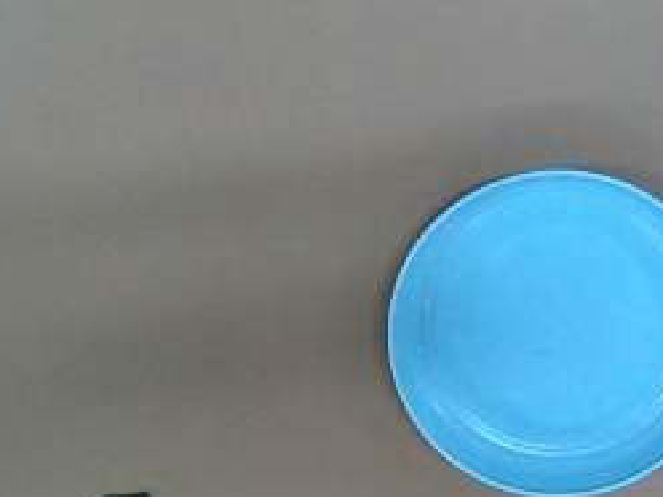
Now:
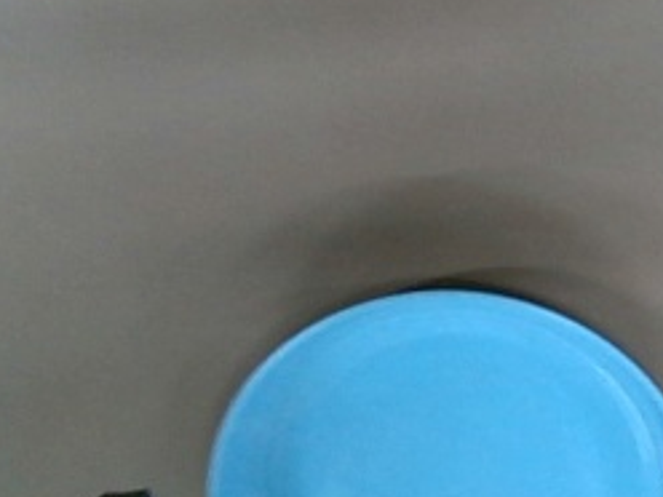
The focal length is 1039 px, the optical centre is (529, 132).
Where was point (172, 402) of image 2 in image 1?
[356, 268]
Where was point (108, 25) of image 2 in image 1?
[332, 1]
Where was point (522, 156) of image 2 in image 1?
[603, 88]
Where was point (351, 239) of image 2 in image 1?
[487, 146]
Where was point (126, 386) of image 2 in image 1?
[324, 256]
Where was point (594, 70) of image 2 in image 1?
[650, 30]
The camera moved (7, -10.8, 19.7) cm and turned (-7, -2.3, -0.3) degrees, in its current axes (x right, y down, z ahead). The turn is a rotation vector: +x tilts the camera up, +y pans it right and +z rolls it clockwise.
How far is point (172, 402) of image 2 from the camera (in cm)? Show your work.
In image 1: (356, 268)
Lens distortion: small
Corrected for the turn = (356, 268) rotated by (7, 2.3, 0.3) degrees = (400, 139)
Parallax in y = 139 - 402 = -263 px
Pixels from centre = 139 - 132 = 7 px
Depth = (focal length * move down - pixels from centre * move ahead) / parallax = (1039 * (-10.8) - 7 * 19.7) / (-263) = (-11221.2 - 137.9) / (-263) = -11359.1 / (-263) = 43.2 cm
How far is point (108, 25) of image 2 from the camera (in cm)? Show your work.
In image 1: (332, 1)
Lens distortion: small
Corrected for the turn = (332, 1) rotated by (7, 2.3, 0.3) degrees = (372, -130)
Parallax in x = 372 - 108 = 264 px
Pixels from centre = 372 - 529 = -157 px
Depth = (focal length * move right - pixels from centre * move ahead) / parallax = (1039 * 7 - (-157) * 19.7) / 264 = (7273 - (-3092.9)) / 264 = 10365.9 / 264 = 39.3 cm
